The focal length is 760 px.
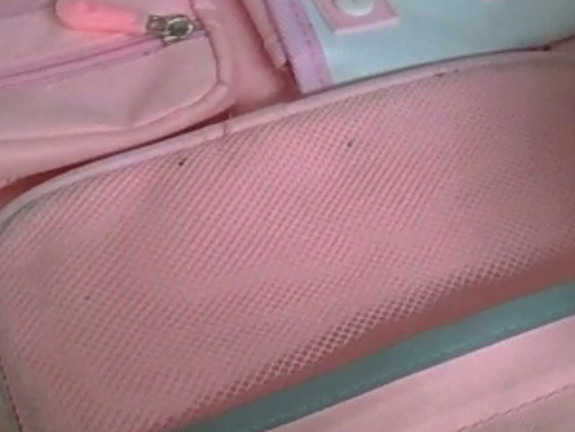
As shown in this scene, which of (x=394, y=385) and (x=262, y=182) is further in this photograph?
(x=262, y=182)

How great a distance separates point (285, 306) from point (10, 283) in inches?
2.77

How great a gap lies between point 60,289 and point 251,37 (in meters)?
0.11

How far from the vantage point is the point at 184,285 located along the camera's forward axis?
0.20 metres

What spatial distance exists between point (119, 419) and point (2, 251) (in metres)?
0.06

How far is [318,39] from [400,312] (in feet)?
0.32

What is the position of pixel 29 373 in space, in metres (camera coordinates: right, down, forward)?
(-0.062, 0.038, 0.178)

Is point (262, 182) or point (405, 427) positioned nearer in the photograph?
point (405, 427)

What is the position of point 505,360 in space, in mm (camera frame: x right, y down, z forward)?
(53, 35, 182)

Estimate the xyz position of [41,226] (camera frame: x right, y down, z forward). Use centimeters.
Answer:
(-6.5, 0.3, 20.0)

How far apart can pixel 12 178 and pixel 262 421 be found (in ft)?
0.34

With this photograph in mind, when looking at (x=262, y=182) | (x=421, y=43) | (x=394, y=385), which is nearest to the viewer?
(x=394, y=385)

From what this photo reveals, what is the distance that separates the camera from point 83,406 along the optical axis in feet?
0.57

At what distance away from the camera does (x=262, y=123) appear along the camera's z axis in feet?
0.74

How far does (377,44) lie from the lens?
25.0 centimetres

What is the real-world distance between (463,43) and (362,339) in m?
0.12

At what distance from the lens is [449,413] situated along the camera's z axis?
0.18 meters

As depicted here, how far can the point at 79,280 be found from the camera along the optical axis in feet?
0.63

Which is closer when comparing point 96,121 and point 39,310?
point 39,310

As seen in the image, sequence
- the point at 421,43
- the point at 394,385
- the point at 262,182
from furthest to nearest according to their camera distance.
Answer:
the point at 421,43 > the point at 262,182 > the point at 394,385

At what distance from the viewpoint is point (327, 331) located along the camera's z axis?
0.19 m

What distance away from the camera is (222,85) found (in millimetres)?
238

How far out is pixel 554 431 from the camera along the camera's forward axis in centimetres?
18.4
